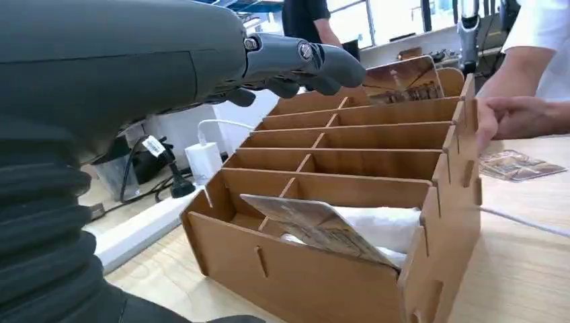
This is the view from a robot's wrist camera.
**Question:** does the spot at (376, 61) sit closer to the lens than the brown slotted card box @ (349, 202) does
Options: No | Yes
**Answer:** No

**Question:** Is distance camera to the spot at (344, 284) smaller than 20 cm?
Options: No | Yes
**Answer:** Yes

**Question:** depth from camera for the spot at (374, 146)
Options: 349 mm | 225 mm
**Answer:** 225 mm

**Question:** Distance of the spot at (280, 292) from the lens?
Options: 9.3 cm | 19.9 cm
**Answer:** 19.9 cm

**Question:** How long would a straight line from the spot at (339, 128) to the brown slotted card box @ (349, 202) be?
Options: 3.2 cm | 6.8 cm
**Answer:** 6.8 cm

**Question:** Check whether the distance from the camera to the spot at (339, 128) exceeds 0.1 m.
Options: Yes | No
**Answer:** Yes

